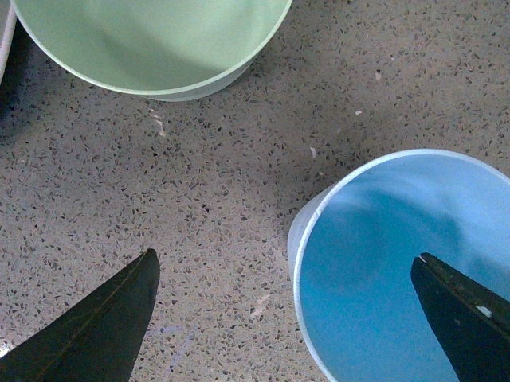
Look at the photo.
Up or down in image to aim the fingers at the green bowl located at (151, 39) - Up.
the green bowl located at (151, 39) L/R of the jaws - Left.
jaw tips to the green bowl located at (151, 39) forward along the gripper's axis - 10.8 cm.
